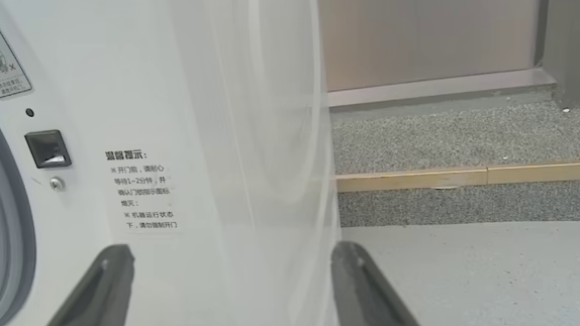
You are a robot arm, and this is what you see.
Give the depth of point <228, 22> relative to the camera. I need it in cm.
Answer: 28.8 centimetres.
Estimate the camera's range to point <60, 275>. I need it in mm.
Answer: 326 millimetres.
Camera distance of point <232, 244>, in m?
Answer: 0.282 metres.
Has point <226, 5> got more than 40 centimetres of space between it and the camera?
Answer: No.
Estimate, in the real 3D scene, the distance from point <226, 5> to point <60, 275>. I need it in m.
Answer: 0.212 metres.
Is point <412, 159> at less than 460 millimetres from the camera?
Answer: No.
